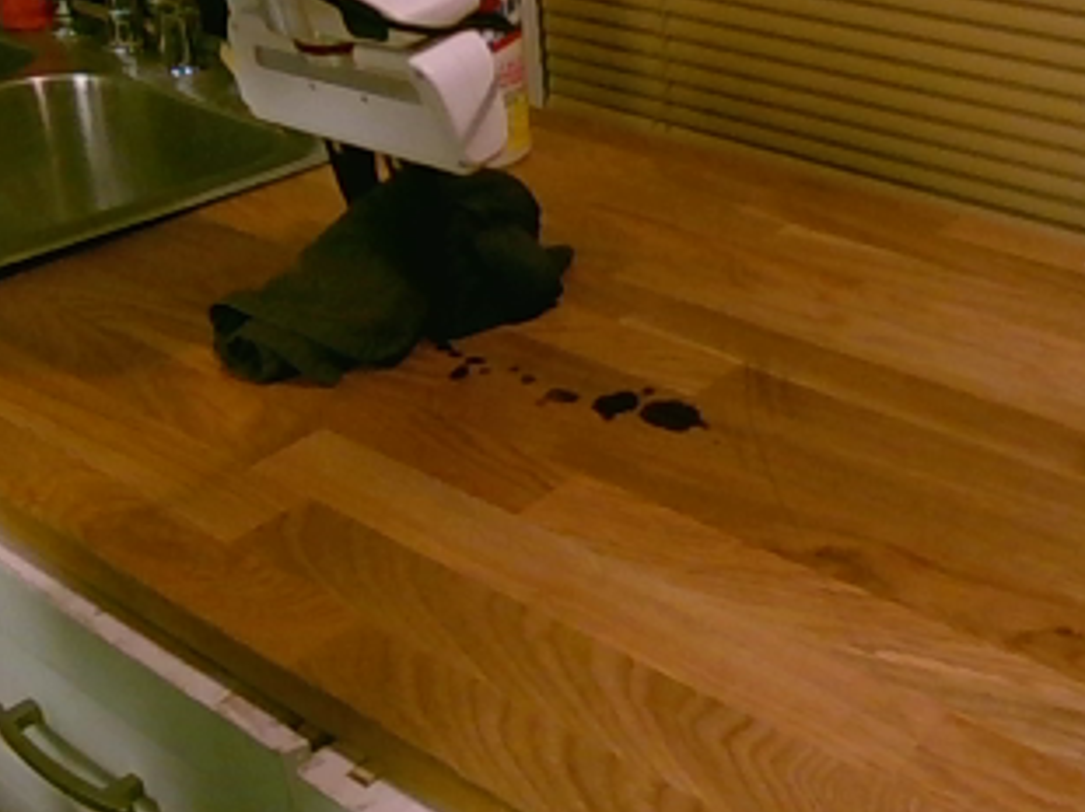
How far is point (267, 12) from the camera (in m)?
0.763
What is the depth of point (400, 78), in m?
0.770
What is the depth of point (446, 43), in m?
0.749
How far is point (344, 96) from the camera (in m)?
0.805
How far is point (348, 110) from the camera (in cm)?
81.0
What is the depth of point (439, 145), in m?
0.777
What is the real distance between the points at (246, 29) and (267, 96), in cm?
4.2
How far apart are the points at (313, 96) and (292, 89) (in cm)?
1.9
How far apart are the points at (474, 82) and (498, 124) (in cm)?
2.9
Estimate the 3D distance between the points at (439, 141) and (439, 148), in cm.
0.5
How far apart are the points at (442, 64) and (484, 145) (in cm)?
5.1
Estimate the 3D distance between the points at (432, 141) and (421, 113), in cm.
1.7
